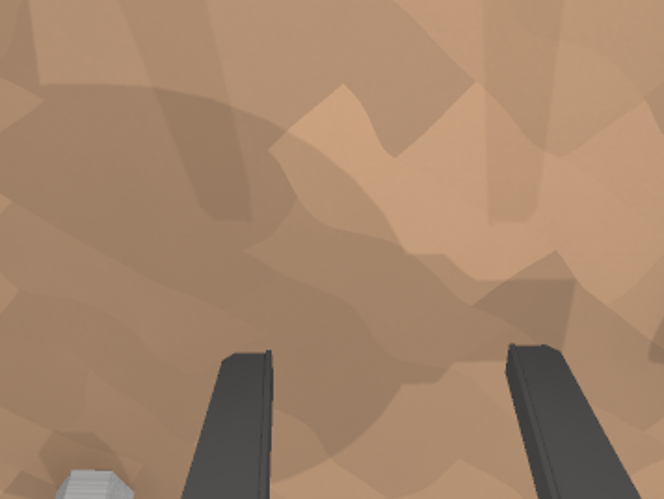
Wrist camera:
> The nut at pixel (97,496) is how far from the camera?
Approximately 0.160 m
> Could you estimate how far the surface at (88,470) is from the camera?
Approximately 0.164 m
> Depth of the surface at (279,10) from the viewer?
Approximately 0.107 m
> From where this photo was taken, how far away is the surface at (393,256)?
Approximately 0.133 m
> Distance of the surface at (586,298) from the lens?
Approximately 0.139 m
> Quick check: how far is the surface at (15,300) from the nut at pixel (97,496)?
Approximately 0.043 m
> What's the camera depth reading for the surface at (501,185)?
Approximately 0.125 m
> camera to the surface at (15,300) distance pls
Approximately 0.138 m
